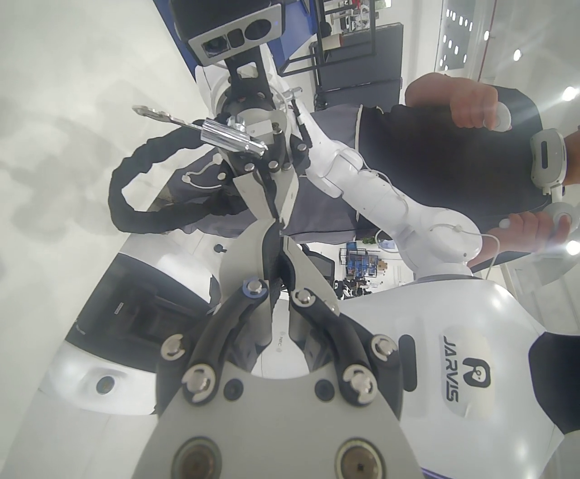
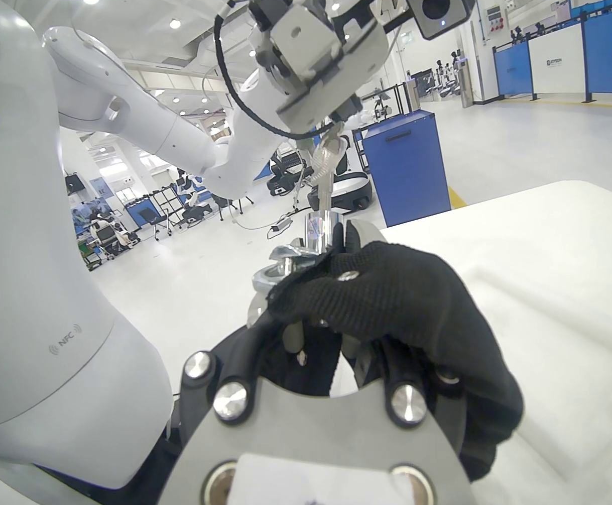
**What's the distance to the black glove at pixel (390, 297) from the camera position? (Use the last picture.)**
0.062 m

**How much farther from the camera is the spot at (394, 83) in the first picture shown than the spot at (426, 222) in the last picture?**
3.056 m

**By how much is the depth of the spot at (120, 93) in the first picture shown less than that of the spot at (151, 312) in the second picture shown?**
2.103 m

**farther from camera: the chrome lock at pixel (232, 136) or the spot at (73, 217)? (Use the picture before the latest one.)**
the spot at (73, 217)

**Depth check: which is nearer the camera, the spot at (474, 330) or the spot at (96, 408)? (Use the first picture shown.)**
the spot at (474, 330)

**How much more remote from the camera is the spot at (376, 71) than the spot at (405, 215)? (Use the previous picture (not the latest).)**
3.168 m

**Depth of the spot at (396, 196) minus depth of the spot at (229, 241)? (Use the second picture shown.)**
-2.224 m

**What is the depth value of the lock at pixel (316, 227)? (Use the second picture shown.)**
0.104 m

